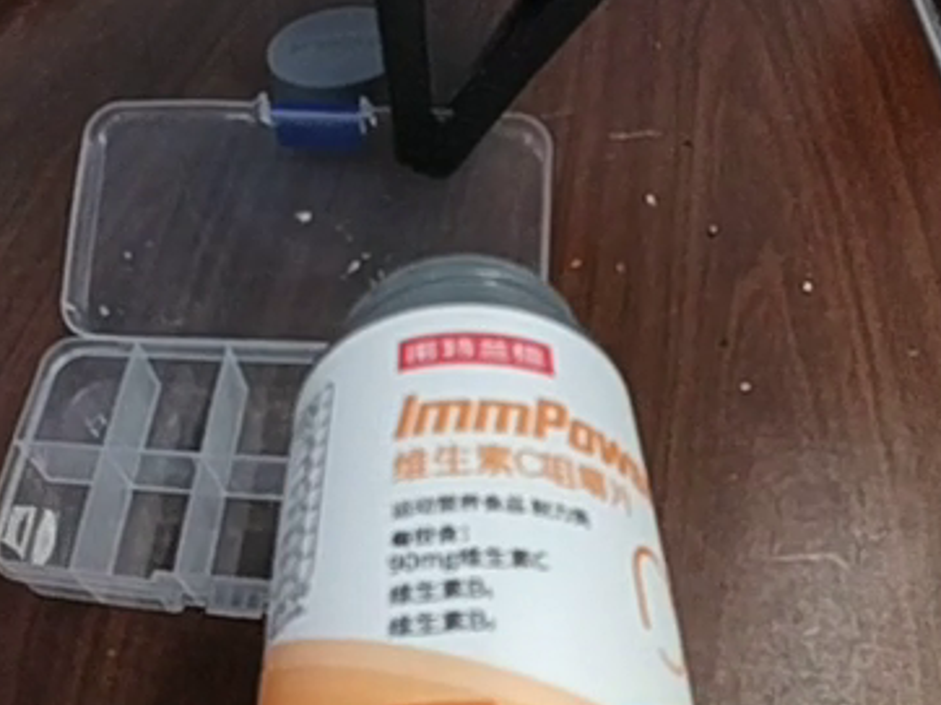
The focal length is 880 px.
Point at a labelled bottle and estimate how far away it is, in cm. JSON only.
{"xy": [489, 610], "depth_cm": 8.2}
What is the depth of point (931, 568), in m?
0.187
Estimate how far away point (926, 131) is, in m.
0.285
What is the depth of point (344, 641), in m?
0.082
